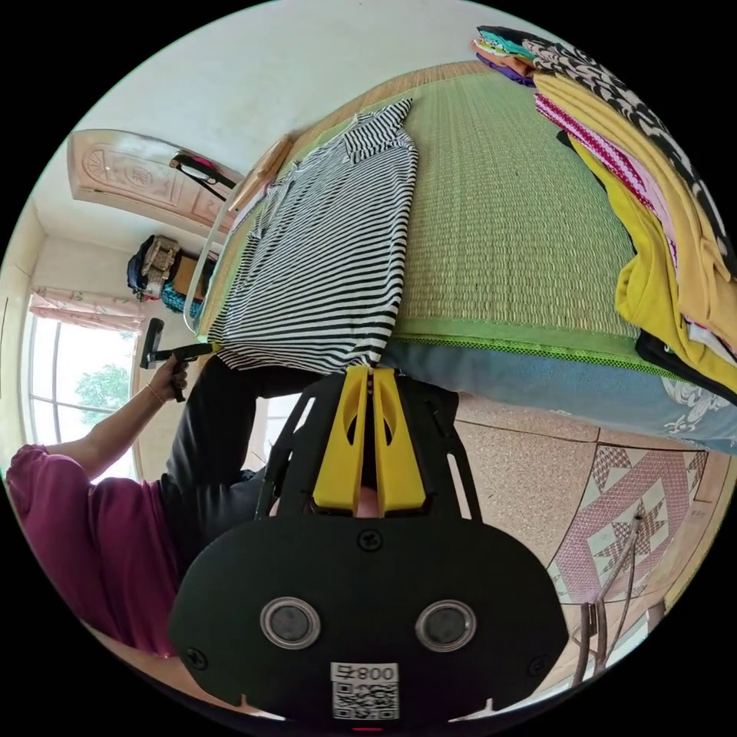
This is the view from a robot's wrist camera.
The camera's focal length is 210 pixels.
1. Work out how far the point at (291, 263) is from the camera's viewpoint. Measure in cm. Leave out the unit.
35.8
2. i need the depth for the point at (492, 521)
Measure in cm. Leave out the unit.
55.4
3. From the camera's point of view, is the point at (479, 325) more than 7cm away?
yes
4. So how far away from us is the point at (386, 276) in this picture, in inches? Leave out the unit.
8.4
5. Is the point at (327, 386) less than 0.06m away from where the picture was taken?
no
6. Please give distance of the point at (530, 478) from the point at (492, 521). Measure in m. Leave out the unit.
0.198
